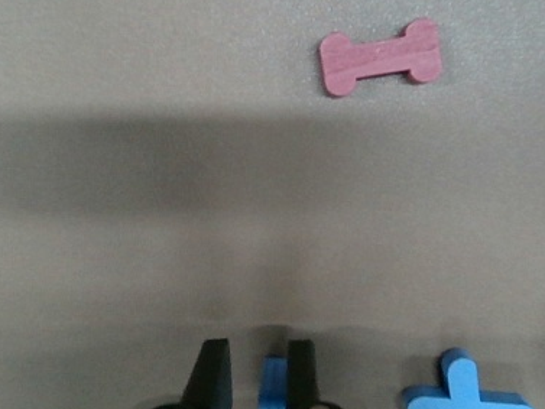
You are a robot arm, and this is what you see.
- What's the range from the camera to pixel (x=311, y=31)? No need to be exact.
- I'd say 6 inches.
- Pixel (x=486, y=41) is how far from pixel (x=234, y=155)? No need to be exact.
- Looks like 3 inches.
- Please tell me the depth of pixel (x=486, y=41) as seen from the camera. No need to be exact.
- Maybe 6 inches.
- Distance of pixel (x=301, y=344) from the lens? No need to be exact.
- 6 inches from the camera.
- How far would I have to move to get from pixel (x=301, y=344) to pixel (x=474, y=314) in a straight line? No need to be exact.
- That's roughly 2 inches.
